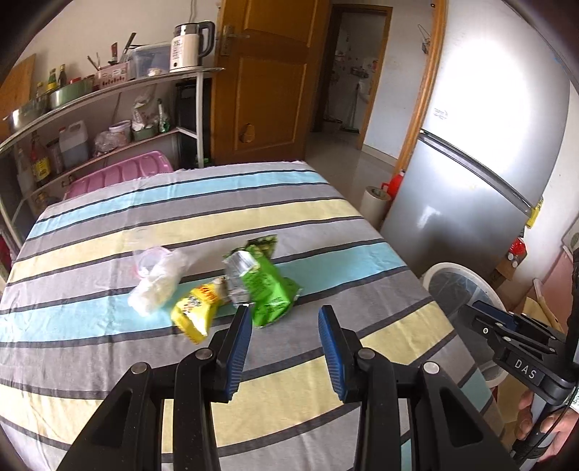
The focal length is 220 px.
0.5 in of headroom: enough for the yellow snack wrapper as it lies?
Nope
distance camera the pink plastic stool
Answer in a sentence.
In camera coordinates, the pink plastic stool has a depth of 31.2 in.
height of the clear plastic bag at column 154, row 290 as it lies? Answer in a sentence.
As it sits, the clear plastic bag at column 154, row 290 is 1.0 in tall.
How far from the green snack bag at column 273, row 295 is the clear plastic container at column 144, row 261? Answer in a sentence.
The distance of the clear plastic container at column 144, row 261 from the green snack bag at column 273, row 295 is about 5.8 in.
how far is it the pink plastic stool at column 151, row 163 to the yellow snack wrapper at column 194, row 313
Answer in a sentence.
A straight line from the pink plastic stool at column 151, row 163 to the yellow snack wrapper at column 194, row 313 would be 36.9 in long.
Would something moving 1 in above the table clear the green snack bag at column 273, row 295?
Nope
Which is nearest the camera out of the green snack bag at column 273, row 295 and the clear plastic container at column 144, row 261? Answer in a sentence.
Of the clear plastic container at column 144, row 261 and the green snack bag at column 273, row 295, the one nearer the lens is the green snack bag.
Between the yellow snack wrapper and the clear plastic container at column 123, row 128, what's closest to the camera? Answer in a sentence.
Of the yellow snack wrapper and the clear plastic container at column 123, row 128, nearest the camera position is the yellow snack wrapper.
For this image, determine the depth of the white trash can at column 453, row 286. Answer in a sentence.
In this image, the depth of the white trash can at column 453, row 286 is roughly 13.8 in.
